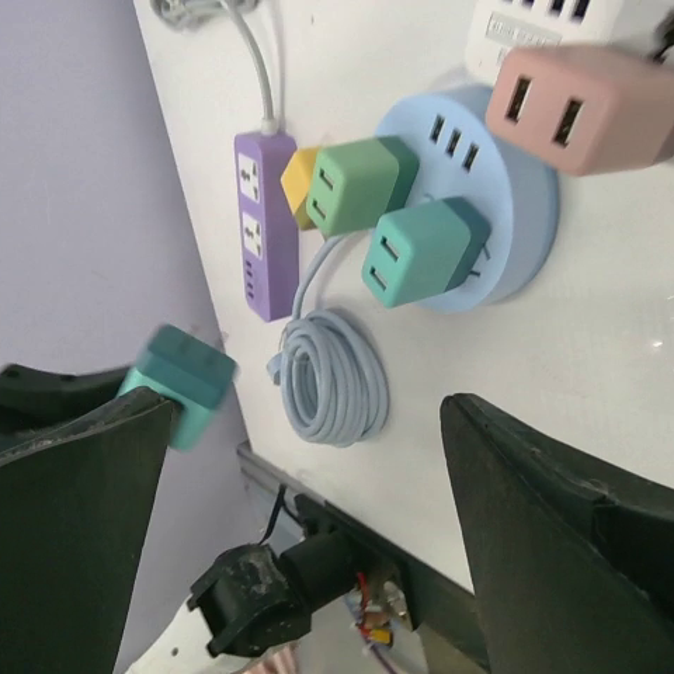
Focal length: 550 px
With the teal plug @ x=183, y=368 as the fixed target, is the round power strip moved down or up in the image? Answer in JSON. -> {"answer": "down"}
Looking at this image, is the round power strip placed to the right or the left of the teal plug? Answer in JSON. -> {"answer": "right"}
